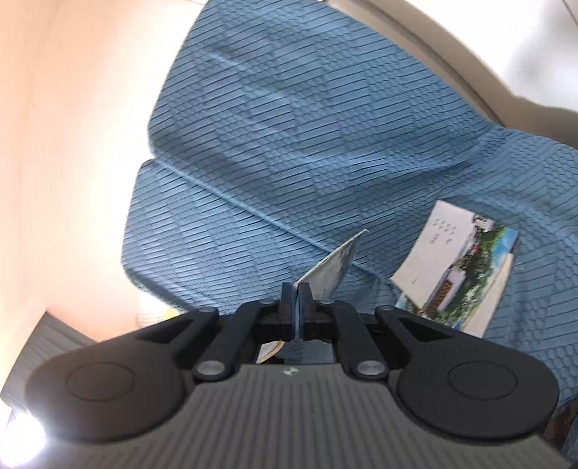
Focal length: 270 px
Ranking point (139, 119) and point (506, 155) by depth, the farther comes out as point (139, 119).
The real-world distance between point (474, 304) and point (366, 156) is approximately 25.5 cm.
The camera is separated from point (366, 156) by 37.6 cm.
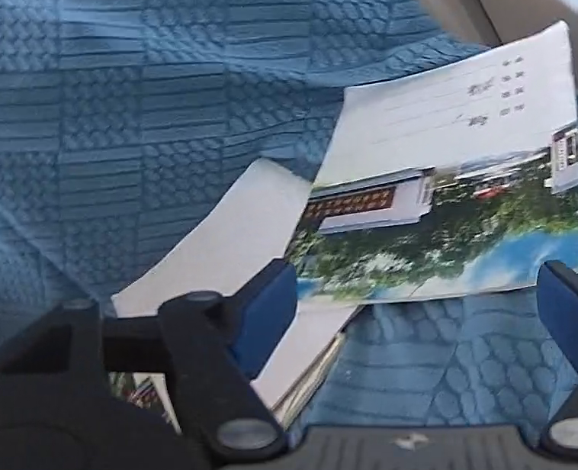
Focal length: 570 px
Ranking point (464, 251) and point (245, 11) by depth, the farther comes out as point (245, 11).
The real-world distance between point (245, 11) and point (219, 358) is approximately 32.8 cm.
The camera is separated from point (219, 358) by 8.1 cm.
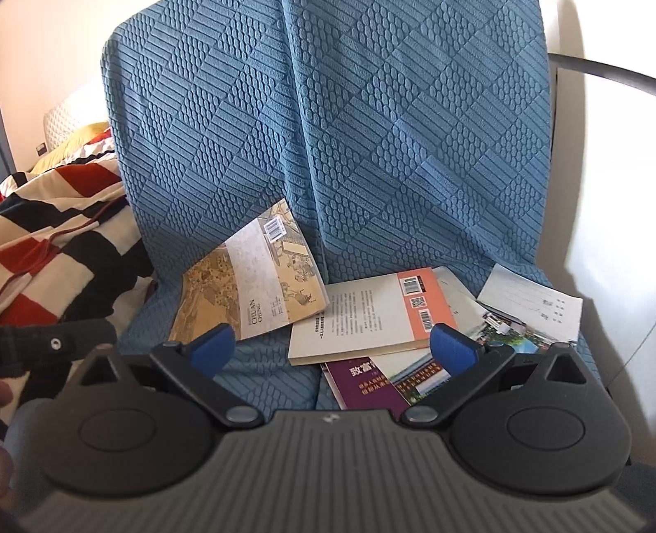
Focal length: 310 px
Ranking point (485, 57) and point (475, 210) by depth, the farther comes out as point (475, 210).
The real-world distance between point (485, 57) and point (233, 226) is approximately 45.3 cm.
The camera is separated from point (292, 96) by 35.5 cm.
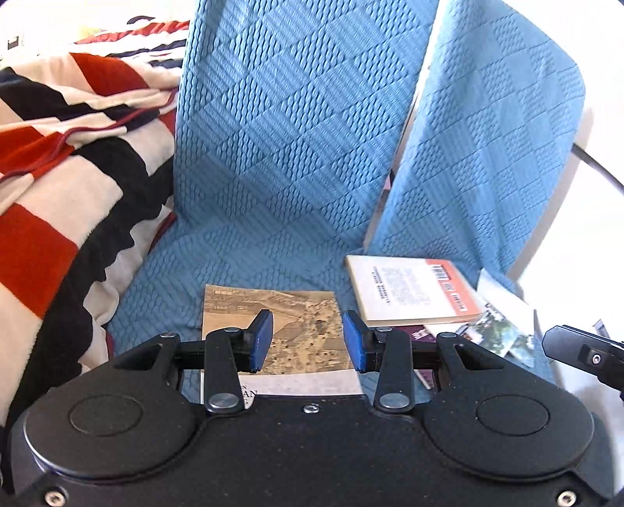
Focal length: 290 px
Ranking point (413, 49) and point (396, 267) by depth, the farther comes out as point (396, 267).
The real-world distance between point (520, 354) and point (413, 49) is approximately 55.1 cm.
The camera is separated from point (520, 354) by 40.8 cm.
